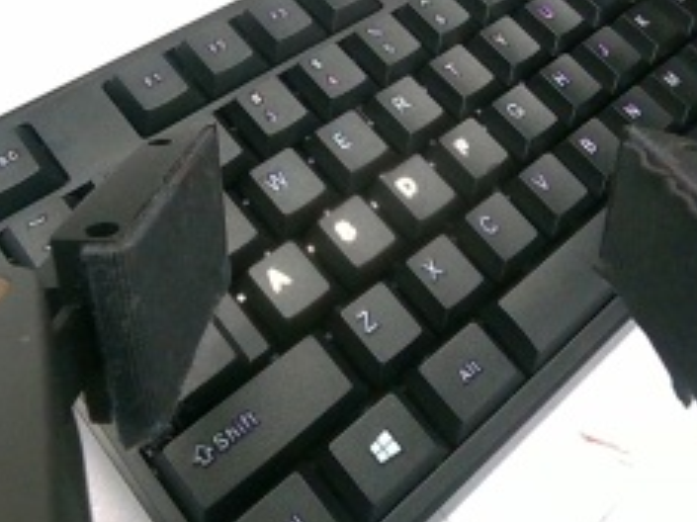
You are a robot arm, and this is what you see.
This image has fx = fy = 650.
1. the depth at the point at (152, 372)? Measure in inches.
3.3
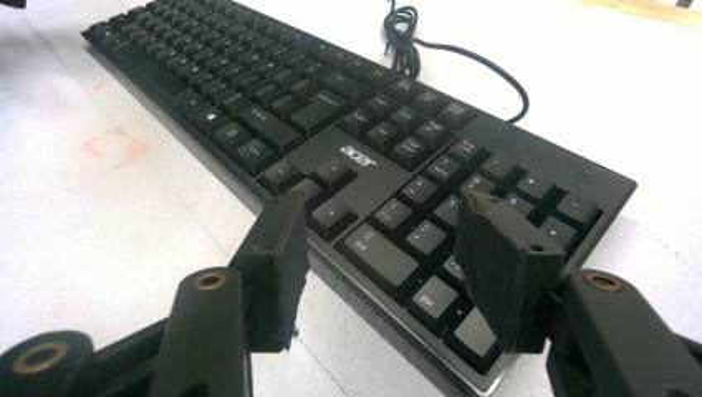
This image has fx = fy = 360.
2. the depth at the point at (270, 361)? Measure in inches.
5.6
